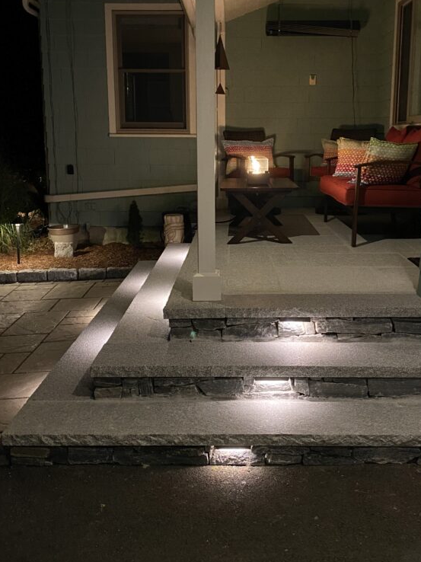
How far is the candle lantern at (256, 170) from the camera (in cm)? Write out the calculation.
Opposite edges: (257, 155), (257, 186)
Actual size ~ 28.4 cm
Size in pixels = 186 - 155 = 31 px
Focal length ~ 580 px
Depth = focal length * actual size / size in pixels = 580 * 28.4 / 31 = 531.4 cm
